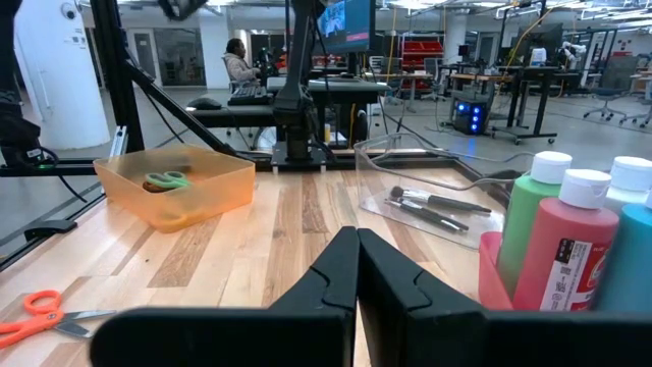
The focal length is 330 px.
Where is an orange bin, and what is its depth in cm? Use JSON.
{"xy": [186, 204], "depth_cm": 48.9}
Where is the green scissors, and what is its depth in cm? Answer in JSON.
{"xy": [170, 179], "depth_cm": 62.2}
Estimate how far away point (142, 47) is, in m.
3.968
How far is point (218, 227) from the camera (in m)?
0.502
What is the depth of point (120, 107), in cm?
67.4
